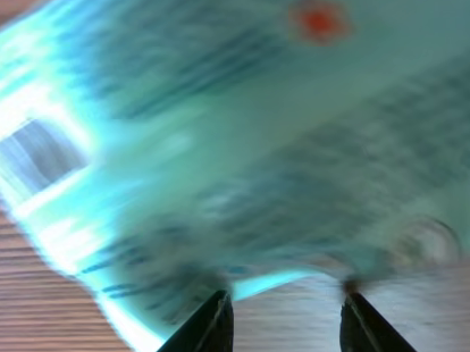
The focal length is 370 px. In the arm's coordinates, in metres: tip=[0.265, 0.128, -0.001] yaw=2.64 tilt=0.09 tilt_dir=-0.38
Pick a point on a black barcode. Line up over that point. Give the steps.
Black barcode: pixel (36, 156)
Where the gripper would land: (287, 288)
Error right in the image ≈ -0.058 m
Error up in the image ≈ 0.040 m
Image right, in the arm's axes = (cos(yaw), sin(yaw)) = (cos(2.64), sin(2.64)) = (-0.877, 0.481)
Image up, in the arm's axes = (-sin(yaw), cos(yaw)) = (-0.481, -0.877)
Move = error right × image right + error up × image up = -0.058 × (-0.877, 0.481) + 0.040 × (-0.481, -0.877) = (0.032, -0.063) m
Target = tip + move = (0.265, 0.128) + (0.032, -0.063) = (0.297, 0.065) m
Distance to move = √(0.032² + (-0.063)²) = 0.071 m
Lined up before the move (within 0.02 m)? 0.071 ≥ 0.02, so no
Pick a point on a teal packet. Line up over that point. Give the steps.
Teal packet: pixel (238, 132)
Where the gripper would land: (287, 288)
Error right in the image ≈ -0.010 m
Error up in the image ≈ 0.047 m
Image right, in the arm's axes = (cos(yaw), sin(yaw)) = (cos(2.64), sin(2.64)) = (-0.877, 0.481)
Image up, in the arm's axes = (-sin(yaw), cos(yaw)) = (-0.481, -0.877)
Move = error right × image right + error up × image up = -0.010 × (-0.877, 0.481) + 0.047 × (-0.481, -0.877) = (-0.014, -0.046) m
Target = tip + move = (0.265, 0.128) + (-0.014, -0.046) = (0.251, 0.082) m
Distance to move = √((-0.014)² + (-0.046)²) = 0.048 m
Lined up before the move (within 0.02 m)? 0.048 ≥ 0.02, so no
